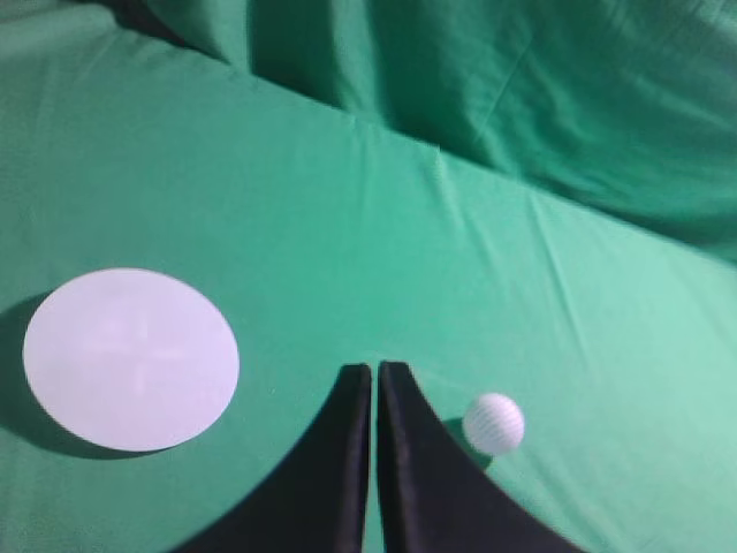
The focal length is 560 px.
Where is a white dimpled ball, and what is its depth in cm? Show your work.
Location: (495, 419)
Opposite edges: (481, 451), (508, 398)
Apparent span = √((508 - 481)² + (451 - 398)²) = 59 px
Physical span ≈ 3.9 cm
Depth = focal length · physical span / apparent span = 560 · 3.9 / 59 = 37.0 cm
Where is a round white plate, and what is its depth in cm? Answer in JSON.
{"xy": [131, 363], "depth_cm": 32.5}
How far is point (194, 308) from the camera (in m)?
0.370
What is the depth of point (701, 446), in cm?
49.6
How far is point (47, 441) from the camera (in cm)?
28.5
